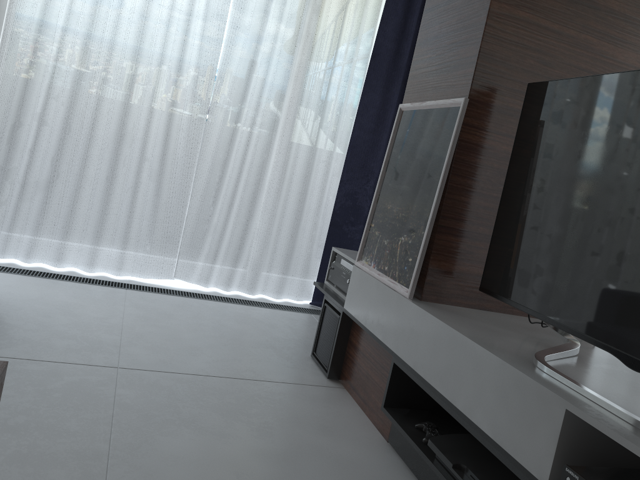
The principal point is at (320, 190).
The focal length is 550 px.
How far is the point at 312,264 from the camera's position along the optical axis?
3.58 meters

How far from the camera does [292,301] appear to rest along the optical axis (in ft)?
11.6

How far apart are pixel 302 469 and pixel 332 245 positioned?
79.4 inches

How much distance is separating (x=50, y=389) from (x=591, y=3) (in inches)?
88.3

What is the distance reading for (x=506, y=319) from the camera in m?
1.89

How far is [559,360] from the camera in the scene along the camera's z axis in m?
1.49

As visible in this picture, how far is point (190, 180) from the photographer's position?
10.7ft

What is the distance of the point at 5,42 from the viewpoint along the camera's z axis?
2.89m

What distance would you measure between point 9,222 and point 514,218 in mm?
2601

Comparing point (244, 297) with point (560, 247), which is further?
point (244, 297)

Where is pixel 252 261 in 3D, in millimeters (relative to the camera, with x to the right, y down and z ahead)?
(-421, 440, 3430)

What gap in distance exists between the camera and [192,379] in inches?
80.7

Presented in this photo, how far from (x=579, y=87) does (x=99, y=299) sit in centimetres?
232

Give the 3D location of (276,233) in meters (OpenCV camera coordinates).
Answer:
(-0.27, 0.27, 3.48)

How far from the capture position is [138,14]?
307 centimetres

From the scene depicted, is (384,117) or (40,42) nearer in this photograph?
(40,42)

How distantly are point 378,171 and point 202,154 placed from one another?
1.12 m

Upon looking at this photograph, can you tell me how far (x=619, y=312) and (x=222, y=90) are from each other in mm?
2488

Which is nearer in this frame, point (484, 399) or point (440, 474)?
point (484, 399)

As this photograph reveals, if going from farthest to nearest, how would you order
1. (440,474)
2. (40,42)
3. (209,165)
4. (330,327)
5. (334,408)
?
(209,165) > (40,42) > (330,327) > (334,408) > (440,474)

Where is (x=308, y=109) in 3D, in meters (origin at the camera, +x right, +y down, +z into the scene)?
(-0.07, -0.51, 3.47)

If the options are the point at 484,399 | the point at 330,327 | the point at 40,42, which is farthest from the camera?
the point at 40,42

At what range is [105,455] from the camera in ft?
4.80
